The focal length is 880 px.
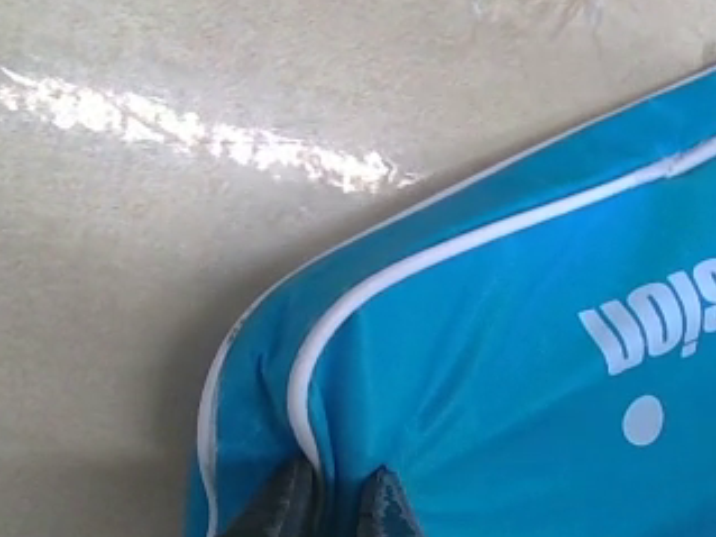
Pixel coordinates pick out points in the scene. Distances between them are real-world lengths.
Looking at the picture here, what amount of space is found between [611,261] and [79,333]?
0.106 metres

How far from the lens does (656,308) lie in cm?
18.6

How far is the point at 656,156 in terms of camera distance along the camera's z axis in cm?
18.9

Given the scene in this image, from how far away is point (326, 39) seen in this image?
0.166 metres

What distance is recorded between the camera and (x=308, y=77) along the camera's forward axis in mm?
165

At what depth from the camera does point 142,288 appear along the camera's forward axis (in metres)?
0.155

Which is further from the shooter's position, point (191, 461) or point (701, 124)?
point (701, 124)

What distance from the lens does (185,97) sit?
0.156 m

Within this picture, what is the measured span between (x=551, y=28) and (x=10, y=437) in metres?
0.133

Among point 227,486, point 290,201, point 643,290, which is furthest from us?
point 643,290

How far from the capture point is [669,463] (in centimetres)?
18.9

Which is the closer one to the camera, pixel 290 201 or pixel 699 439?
pixel 290 201

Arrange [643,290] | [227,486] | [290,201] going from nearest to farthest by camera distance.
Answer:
1. [227,486]
2. [290,201]
3. [643,290]

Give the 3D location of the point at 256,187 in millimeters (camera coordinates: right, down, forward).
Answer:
(-18, -14, 162)

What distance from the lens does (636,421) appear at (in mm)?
185

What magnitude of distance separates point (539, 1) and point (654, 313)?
0.070 m

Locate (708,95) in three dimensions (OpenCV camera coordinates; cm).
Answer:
(8.0, -3.9, 20.1)

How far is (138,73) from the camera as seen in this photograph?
152 millimetres

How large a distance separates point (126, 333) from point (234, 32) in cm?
5.6

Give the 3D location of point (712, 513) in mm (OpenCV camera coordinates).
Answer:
(82, 56, 194)

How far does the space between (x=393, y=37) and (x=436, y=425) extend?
0.245ft

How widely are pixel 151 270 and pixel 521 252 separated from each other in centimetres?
7.1

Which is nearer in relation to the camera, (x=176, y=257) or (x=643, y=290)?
(x=176, y=257)
